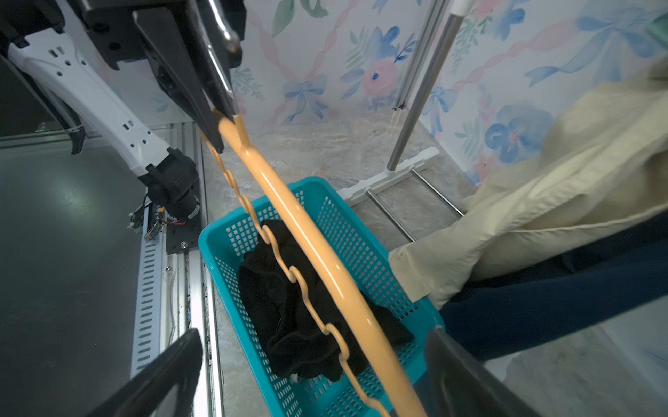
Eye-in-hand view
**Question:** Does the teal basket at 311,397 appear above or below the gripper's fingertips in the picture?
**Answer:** below

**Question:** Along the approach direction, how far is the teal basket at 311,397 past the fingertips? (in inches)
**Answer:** 6 inches

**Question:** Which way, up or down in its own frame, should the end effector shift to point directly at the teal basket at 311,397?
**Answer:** down

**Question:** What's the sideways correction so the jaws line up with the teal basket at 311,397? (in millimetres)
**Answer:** 13 millimetres left

